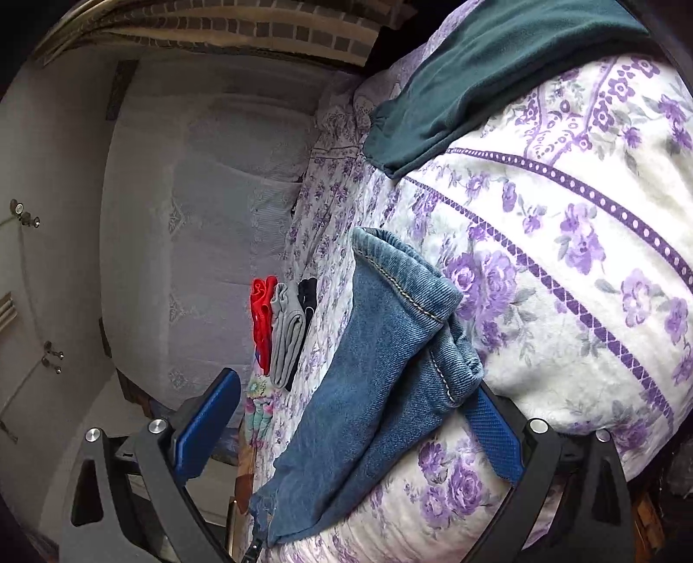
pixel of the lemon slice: no lemon slice in view
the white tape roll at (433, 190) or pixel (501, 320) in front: white tape roll not found
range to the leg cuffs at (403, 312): 11 cm
